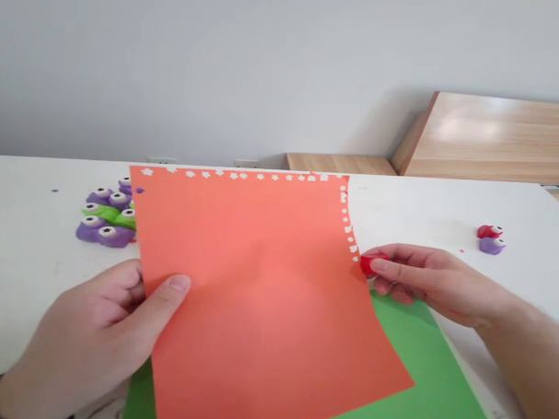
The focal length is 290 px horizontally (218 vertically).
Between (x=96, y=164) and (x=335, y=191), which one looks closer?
(x=335, y=191)

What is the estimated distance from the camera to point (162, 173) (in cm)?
24.9

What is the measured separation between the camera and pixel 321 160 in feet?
3.491

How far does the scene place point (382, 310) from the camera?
29.8 cm

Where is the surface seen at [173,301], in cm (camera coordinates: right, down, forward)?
(-7.7, 9.0, 21.4)

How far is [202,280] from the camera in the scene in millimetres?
245

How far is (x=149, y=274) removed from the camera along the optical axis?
230 millimetres

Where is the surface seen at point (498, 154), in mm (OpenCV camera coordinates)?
(836, -275, 1024)

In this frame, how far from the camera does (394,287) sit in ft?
0.998

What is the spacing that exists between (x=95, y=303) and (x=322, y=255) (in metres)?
0.194

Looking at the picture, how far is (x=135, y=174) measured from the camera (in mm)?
241

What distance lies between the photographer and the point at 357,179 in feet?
1.651

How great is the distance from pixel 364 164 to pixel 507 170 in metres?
0.580

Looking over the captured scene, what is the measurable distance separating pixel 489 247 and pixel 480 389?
0.776 feet

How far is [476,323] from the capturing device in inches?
9.38

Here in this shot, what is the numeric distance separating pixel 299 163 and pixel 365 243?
68.1 centimetres

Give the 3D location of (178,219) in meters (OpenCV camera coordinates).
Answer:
(-0.082, 0.012, 0.250)

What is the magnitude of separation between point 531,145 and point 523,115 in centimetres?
16.0

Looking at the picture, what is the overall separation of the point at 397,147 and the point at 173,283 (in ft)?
3.596
